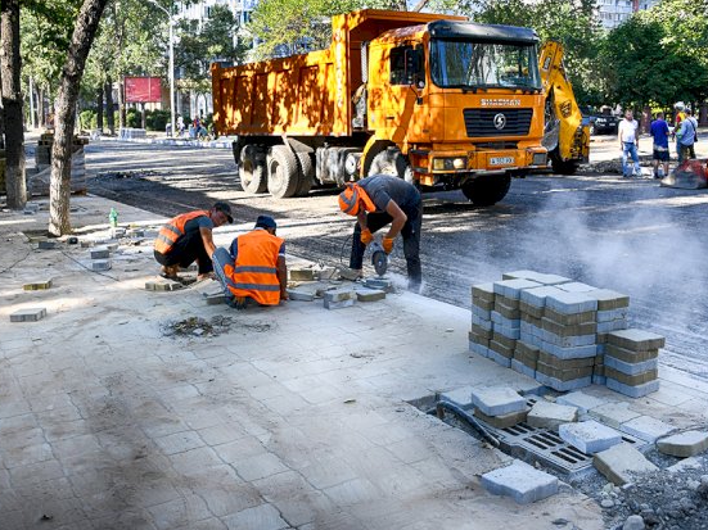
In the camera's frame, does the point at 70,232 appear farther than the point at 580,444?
Yes

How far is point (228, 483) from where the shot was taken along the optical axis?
13.7ft

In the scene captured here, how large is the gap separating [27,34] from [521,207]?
151ft

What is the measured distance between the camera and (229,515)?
12.7ft

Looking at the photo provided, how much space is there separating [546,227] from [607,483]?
865cm

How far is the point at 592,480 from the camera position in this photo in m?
4.22

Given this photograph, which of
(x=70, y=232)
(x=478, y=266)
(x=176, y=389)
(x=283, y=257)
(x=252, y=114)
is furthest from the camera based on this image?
(x=252, y=114)

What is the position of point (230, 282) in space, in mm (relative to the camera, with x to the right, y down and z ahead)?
(-1173, 170, 7566)

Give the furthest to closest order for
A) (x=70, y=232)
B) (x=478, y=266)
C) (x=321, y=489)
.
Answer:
(x=70, y=232), (x=478, y=266), (x=321, y=489)

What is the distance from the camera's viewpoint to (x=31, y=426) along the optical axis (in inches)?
195

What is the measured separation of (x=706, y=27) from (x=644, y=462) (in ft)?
70.6

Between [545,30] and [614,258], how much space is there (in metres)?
26.2

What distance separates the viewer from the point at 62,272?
31.7 feet

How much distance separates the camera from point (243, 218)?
14.4 metres

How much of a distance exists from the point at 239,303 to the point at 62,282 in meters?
2.67

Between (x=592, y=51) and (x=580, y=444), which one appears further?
(x=592, y=51)

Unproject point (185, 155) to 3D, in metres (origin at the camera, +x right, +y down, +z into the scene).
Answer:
(-7.25, -4.71, 34.22)

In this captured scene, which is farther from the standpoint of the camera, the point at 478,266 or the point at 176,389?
the point at 478,266

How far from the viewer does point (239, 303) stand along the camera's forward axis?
7587mm

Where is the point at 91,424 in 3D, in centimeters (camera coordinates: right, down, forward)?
(-163, 99, 498)

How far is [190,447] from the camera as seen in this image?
4.61 m

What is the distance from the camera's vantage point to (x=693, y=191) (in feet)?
56.4

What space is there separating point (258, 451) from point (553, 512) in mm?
1660
